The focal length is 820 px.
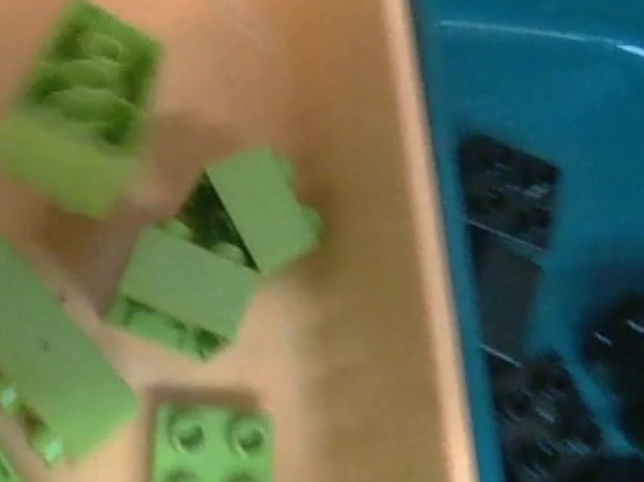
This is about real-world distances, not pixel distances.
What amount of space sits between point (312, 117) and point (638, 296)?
119 millimetres

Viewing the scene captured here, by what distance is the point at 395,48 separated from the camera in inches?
8.14

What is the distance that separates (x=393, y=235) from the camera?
0.665 feet

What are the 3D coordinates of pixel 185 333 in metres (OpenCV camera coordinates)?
(-0.037, 0.025, 0.221)

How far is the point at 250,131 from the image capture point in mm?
256

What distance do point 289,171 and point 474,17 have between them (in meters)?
0.110

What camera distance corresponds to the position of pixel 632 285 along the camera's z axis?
28.9 centimetres

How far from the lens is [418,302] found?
0.190 m

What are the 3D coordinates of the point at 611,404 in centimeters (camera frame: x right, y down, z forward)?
(9.2, 5.2, 26.9)

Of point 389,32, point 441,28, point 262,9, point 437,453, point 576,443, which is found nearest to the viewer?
point 437,453

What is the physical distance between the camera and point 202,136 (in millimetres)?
250

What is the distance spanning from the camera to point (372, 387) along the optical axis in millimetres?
207

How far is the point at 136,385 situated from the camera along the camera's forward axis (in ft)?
0.722

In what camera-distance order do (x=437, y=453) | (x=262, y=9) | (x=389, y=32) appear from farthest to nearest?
(x=262, y=9), (x=389, y=32), (x=437, y=453)

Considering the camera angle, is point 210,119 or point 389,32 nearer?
point 389,32

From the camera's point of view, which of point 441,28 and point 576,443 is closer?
point 576,443

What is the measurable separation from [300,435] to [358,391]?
2.7cm

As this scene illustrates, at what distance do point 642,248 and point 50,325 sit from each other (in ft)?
0.679

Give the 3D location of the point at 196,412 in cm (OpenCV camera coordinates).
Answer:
(-3.3, 4.5, 21.4)

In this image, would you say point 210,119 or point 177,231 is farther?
point 210,119

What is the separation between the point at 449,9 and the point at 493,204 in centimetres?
7.6

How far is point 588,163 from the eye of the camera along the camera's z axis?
300 mm

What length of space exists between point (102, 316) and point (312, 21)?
0.106 m
